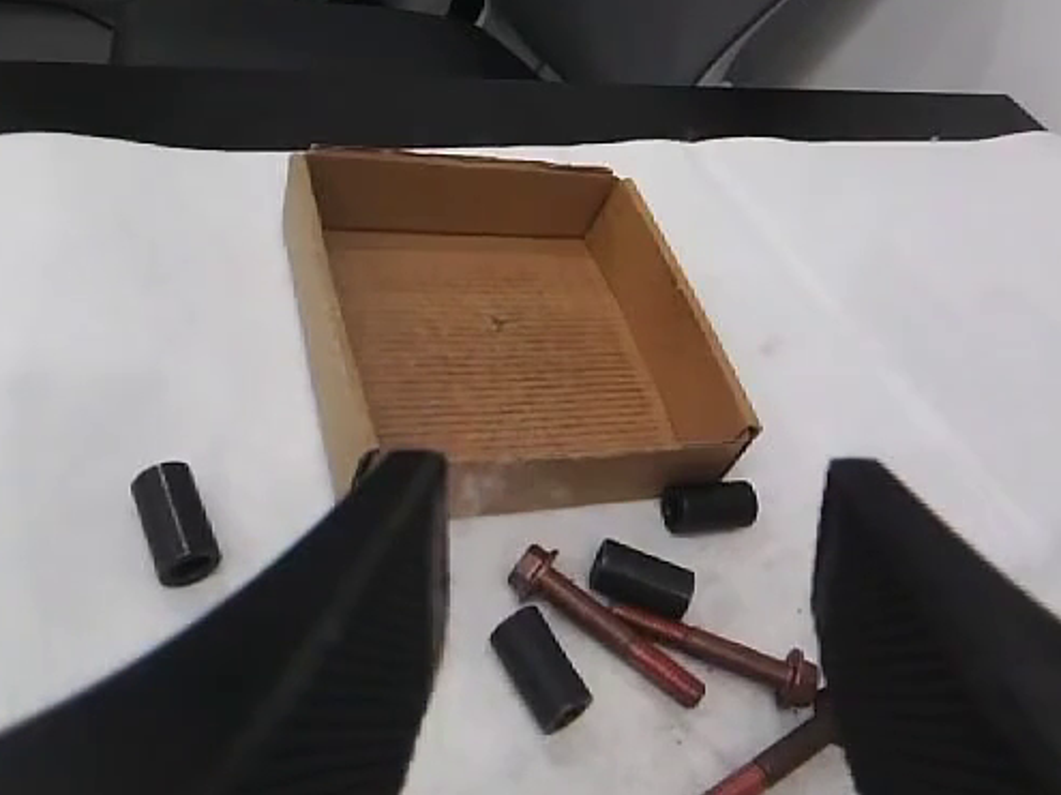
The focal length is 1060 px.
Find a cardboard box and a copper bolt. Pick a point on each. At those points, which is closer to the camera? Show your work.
Cardboard box: at (502, 318), depth ~ 45.1 cm
Copper bolt: at (530, 577), depth ~ 34.8 cm
Compare the depths: 34.8 < 45.1
Closer to the camera: copper bolt
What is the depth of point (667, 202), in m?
0.574
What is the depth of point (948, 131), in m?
0.787
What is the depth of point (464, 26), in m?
1.290
